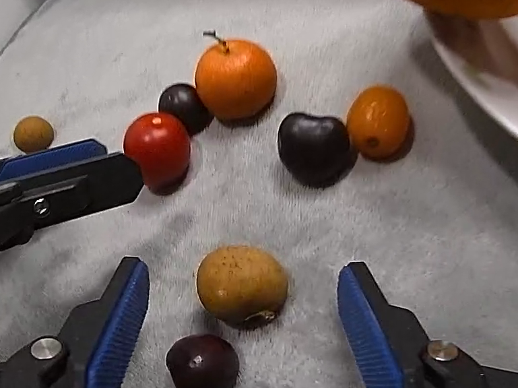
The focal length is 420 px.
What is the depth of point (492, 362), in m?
0.10
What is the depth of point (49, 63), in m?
0.32
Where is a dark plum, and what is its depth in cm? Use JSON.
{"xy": [203, 365], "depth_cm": 11.6}
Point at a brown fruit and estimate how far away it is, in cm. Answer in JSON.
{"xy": [242, 291], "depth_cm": 12.4}
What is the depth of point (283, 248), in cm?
14.8
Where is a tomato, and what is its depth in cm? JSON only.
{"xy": [156, 149], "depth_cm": 17.1}
